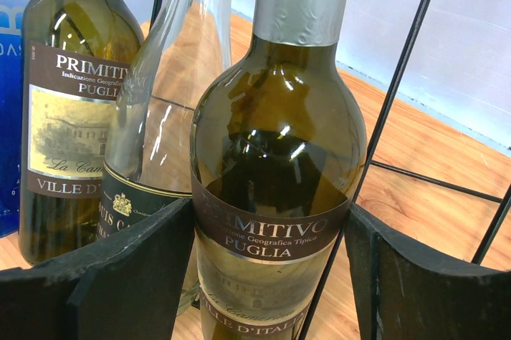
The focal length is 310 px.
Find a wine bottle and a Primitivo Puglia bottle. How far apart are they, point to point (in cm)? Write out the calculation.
Wine bottle: at (82, 36), depth ≈ 19.3 cm
Primitivo Puglia bottle: at (279, 143), depth ≈ 9.9 cm
Difference in the image plane ≈ 14.7 cm
Depth difference = 19.3 - 9.9 = 9.4 cm
Distance = √(difference in the image plane² + depth difference²) = √(14.7² + 9.4²) = 17.4 cm
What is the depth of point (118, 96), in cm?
19.6
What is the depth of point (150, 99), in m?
0.184
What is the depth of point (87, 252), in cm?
8.2
